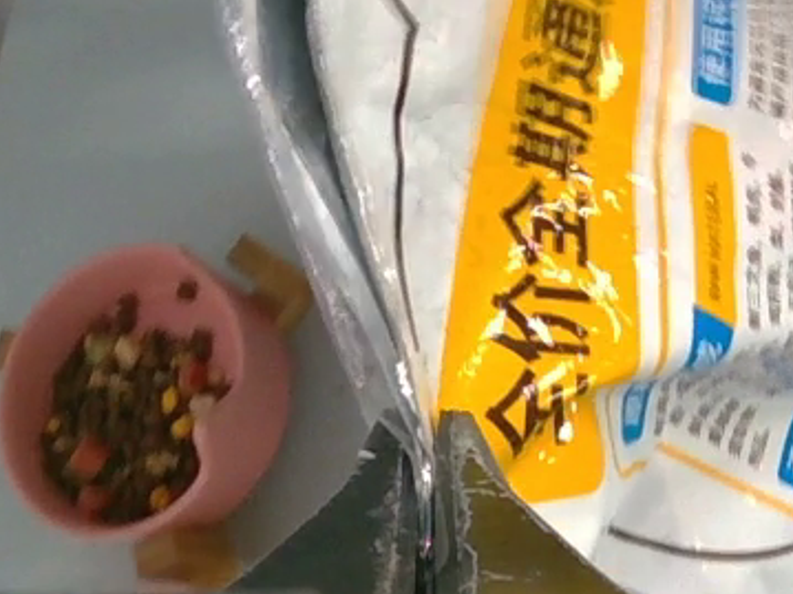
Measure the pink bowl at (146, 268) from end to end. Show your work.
Real span ≈ 12.8 cm
Edges: (46, 517), (233, 288)
Apparent span = sqrt((233 - 46)^2 + (517 - 288)^2) = 296 px
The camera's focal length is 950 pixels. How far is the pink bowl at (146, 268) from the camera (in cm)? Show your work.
Depth = focal length * real span / apparent span = 950 * 12.8 / 296 = 41.1 cm
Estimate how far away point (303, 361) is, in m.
0.438
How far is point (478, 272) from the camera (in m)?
0.145
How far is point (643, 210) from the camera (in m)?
0.167
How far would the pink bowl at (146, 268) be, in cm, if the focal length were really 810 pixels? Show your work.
Depth = focal length * real span / apparent span = 810 * 12.8 / 296 = 35.0 cm
